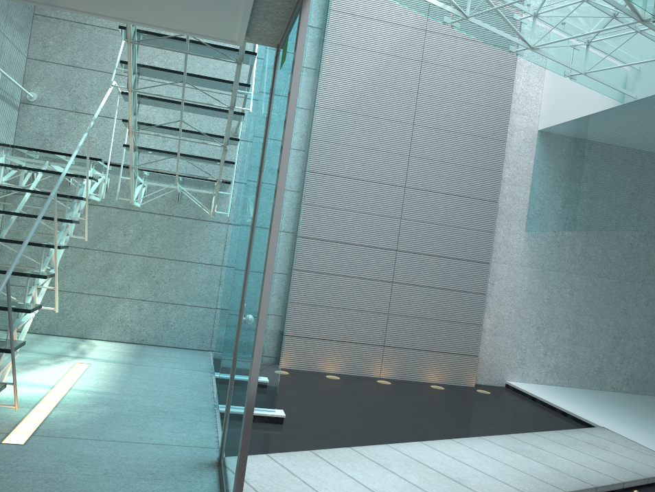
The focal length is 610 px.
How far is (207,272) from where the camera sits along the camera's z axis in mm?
5711

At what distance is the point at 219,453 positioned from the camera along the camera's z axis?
9.68 feet

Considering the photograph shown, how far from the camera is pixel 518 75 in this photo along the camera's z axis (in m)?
6.36

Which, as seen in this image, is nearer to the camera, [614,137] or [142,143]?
[614,137]

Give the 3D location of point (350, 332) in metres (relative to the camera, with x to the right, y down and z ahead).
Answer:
(0.22, 0.82, 5.84)

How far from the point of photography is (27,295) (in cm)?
337

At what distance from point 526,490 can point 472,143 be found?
12.1 feet

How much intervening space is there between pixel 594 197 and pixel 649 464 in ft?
7.54

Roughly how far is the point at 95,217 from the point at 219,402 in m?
2.69

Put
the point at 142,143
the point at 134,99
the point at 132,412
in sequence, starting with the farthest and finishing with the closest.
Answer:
the point at 142,143
the point at 134,99
the point at 132,412

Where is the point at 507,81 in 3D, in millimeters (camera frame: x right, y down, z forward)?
(1812, -1660, 6131)

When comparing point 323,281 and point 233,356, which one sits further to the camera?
point 323,281

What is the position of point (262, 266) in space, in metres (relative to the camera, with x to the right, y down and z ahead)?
(-0.25, 0.08, 2.30)

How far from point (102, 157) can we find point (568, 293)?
4.91 m

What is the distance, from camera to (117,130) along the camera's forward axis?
5.52 meters

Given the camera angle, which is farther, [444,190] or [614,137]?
[444,190]

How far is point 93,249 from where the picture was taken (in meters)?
5.50

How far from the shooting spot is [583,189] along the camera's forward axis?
18.2 ft

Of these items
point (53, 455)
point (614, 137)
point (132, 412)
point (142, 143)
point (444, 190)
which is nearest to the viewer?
point (53, 455)

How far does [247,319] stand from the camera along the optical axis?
8.47 feet

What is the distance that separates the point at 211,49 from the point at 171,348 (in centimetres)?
295

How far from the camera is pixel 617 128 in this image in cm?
518

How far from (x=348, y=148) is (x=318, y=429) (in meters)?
2.82
